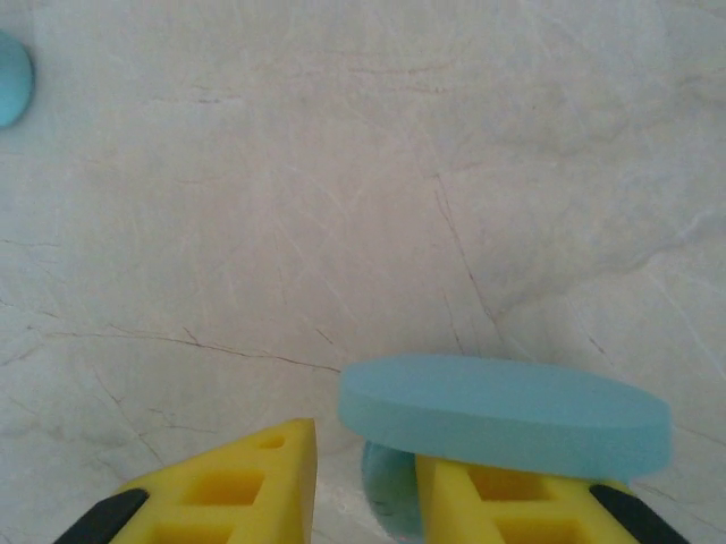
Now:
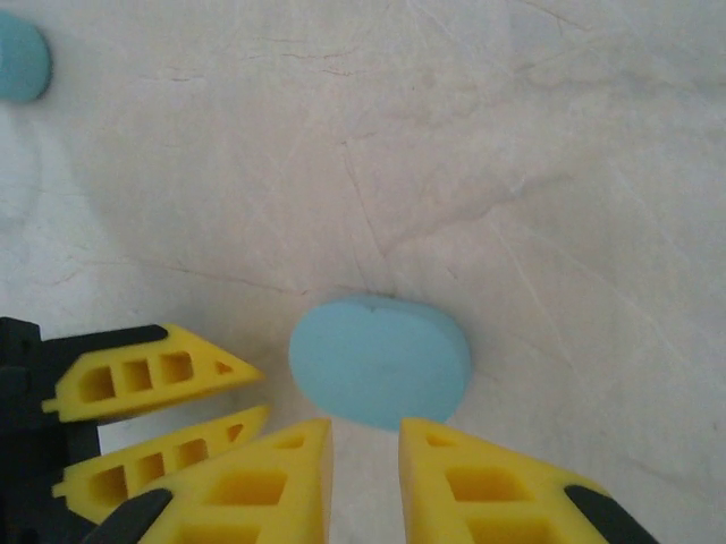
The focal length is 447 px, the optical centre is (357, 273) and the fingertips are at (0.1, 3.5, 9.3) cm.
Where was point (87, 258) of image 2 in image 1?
[55, 330]
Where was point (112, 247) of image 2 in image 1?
[93, 314]
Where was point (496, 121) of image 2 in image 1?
[652, 146]
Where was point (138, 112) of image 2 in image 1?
[148, 141]
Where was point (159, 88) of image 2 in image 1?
[179, 112]
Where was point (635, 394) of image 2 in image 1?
out of view
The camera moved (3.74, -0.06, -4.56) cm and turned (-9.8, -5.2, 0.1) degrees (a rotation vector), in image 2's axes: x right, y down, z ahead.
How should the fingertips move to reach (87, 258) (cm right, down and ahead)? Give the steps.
Same point in image 1: (55, 330)
Lens distortion: small
With the camera's turn undone = (55, 330) rotated by (9.8, 5.2, -0.1) degrees = (113, 253)
Parallax in x = 113 - 87 = 26 px
Pixels from centre = 113 - 357 = -244 px
Depth = (focal length * move right - pixels from centre * move ahead) / parallax = (447 * 3.74 - (-244) * (-4.56)) / 26 = (1671.78 - 1112.64) / 26 = 559.14 / 26 = 21.5 cm
Right of the camera = (x - centre x) * depth / focal length = (87 - 357) * 21.5 / 447 = -13.0 cm
Down from the camera = (y - centre y) * depth / focal length = (258 - 273) * 21.5 / 447 = -0.7 cm
From the fingertips = (right, down, depth) - fingertips = (-13.0, -0.7, 21.5) - (0.1, 3.5, 9.3) = (-13.1, -4.2, 12.2) cm
Would the fingertips close on that exact spot? no
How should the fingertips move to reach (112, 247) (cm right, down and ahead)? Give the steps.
Same point in image 1: (93, 314)
Lens distortion: small
With the camera's turn undone = (93, 314) rotated by (9.8, 5.2, -0.1) degrees = (145, 238)
Parallax in x = 145 - 112 = 33 px
Pixels from centre = 145 - 357 = -212 px
Depth = (focal length * move right - pixels from centre * move ahead) / parallax = (447 * 3.74 - (-212) * (-4.56)) / 33 = (1671.78 - 966.72) / 33 = 705.06 / 33 = 21.4 cm
Right of the camera = (x - centre x) * depth / focal length = (112 - 357) * 21.4 / 447 = -11.7 cm
Down from the camera = (y - centre y) * depth / focal length = (247 - 273) * 21.4 / 447 = -1.2 cm
From the fingertips = (right, down, depth) - fingertips = (-11.7, -1.2, 21.4) - (0.1, 3.5, 9.3) = (-11.8, -4.7, 12.1) cm
Would the fingertips close on that exact spot? no
